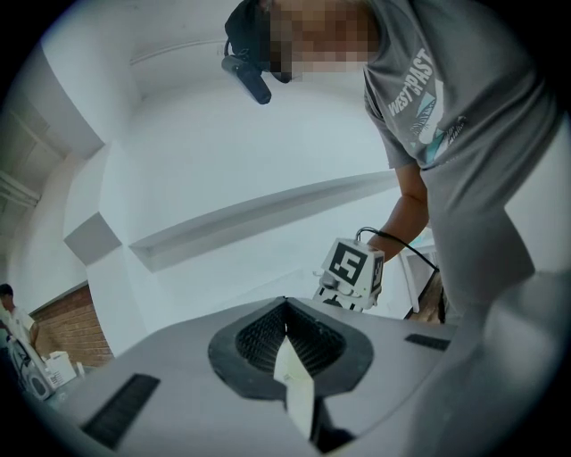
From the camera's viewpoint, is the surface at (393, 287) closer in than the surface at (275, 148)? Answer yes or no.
no

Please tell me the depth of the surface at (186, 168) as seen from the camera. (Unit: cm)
61.7 centimetres

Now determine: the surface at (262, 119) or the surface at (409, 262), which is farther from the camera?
the surface at (409, 262)

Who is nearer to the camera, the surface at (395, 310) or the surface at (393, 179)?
the surface at (395, 310)

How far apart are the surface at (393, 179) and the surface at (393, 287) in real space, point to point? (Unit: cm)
125.7 centimetres

